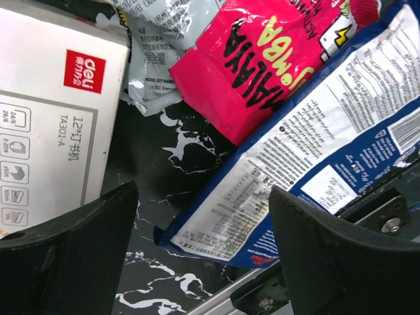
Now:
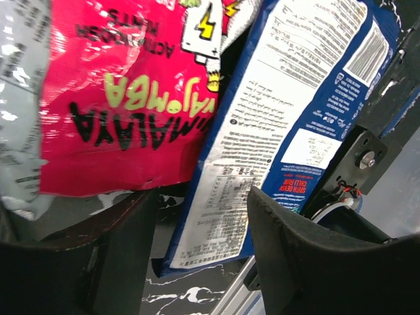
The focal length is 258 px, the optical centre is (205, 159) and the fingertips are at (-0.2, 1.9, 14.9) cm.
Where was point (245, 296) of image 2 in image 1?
[228, 311]
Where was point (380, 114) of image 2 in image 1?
[416, 188]
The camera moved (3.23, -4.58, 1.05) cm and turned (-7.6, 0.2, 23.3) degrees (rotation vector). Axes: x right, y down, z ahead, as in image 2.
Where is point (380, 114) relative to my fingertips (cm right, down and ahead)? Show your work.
Match in image 1: (416, 188)
Lens distortion: small
With the camera's turn undone = (416, 188) rotated by (7.6, -0.2, -23.3) degrees = (405, 68)
Parallax in y = 68 - 114 = -46 px
Pixels from centre = 68 - 159 = -91 px
Depth = (focal length * move down - pixels from centre * move ahead) / parallax = (258 * (-4.58) - (-91) * 1.05) / (-46) = (-1181.64 - (-95.55)) / (-46) = -1086.09 / (-46) = 23.6 cm
Right of the camera ≈ 16.3 cm
Down from the camera ≈ -4.1 cm
Offset = (right, down, depth) - fingertips = (16.3, -4.1, 23.6) - (-0.2, 1.9, 14.9) = (16.5, -6.0, 8.7) cm
Would the fingertips close on that exact spot? no
